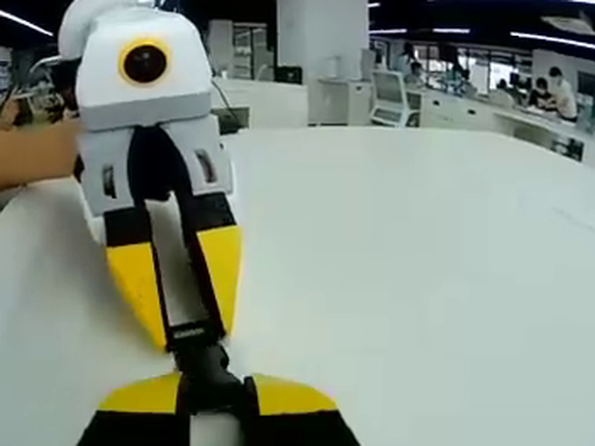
Question: is the spot at 9,167 more distant from the lens than the spot at 512,133
(Y/N)
Answer: N

Question: Please tell me the depth of the spot at 324,109 as seen from the camera. (in m) Digits only.
Answer: 4.65

Question: does the spot at 246,38 sit closer to the lens than the spot at 24,445 does
(Y/N)
Answer: N

